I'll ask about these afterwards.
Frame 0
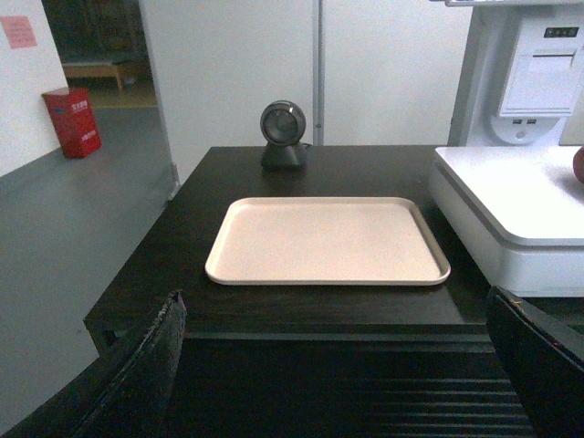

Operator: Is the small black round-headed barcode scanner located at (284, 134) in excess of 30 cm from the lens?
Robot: Yep.
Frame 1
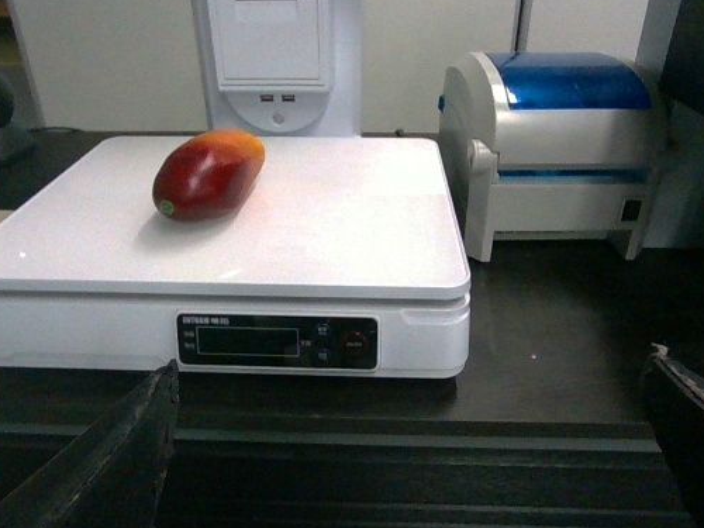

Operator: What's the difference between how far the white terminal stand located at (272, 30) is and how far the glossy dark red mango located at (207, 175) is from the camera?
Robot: Approximately 17.7 cm.
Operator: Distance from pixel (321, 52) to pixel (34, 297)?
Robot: Approximately 37.3 cm.
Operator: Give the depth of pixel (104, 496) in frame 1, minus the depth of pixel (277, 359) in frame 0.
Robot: -33.5 cm.
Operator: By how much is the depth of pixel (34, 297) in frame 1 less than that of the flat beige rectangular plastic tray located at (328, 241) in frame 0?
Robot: 14.3 cm.
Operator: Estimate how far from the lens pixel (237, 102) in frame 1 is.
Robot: Approximately 64.6 cm.
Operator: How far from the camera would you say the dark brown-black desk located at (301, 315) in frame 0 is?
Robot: Approximately 40.0 cm.
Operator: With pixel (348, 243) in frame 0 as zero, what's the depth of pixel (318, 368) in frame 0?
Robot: Approximately -10.4 cm.
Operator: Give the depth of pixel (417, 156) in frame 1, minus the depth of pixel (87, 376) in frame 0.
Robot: 48.3 cm.
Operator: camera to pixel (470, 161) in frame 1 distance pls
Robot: Approximately 51.1 cm.
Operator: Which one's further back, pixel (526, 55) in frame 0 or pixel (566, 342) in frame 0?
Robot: Pixel (526, 55) in frame 0.
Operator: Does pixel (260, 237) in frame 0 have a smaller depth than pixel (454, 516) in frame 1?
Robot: Nope.
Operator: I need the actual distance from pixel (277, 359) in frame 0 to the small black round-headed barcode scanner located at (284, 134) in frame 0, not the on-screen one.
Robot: Approximately 47.4 cm.
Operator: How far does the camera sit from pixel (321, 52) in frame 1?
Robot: Approximately 59.6 cm.
